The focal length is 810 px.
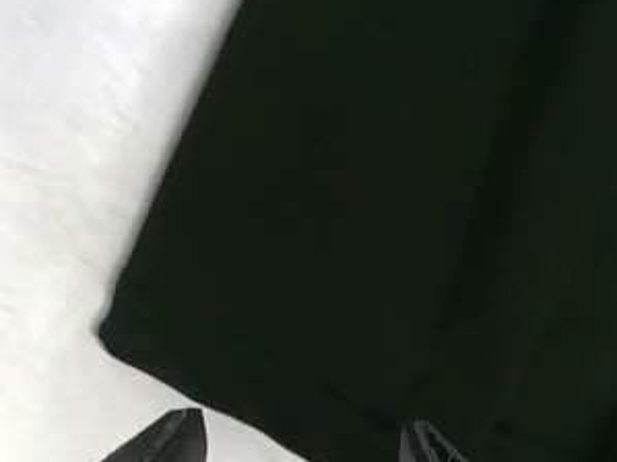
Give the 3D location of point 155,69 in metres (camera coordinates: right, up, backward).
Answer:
(-0.032, 0.033, -0.175)

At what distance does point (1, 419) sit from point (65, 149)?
7.9cm

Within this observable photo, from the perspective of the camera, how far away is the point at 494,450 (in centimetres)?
19.9

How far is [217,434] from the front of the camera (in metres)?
0.21

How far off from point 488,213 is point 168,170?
71 millimetres

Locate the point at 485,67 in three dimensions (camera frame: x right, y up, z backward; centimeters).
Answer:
(3.6, 3.3, -16.9)

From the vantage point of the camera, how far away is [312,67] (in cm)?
17.2

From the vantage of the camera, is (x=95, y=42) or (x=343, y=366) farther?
(x=343, y=366)

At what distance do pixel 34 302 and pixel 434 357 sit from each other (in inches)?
3.85

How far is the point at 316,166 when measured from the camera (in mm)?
179

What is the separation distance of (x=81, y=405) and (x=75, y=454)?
0.02 meters

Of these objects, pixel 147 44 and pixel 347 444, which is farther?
pixel 347 444

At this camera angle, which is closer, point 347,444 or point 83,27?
point 83,27

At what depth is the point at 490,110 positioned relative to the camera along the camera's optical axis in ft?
0.56

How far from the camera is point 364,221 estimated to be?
18.3 cm

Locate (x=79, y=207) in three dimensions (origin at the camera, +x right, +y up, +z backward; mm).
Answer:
(-52, 5, -188)

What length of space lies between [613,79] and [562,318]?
2.12 inches

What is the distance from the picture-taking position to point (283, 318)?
0.19 meters

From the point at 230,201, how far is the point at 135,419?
67mm

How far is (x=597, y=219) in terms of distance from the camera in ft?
0.58

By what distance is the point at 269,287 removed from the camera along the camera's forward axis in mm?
191
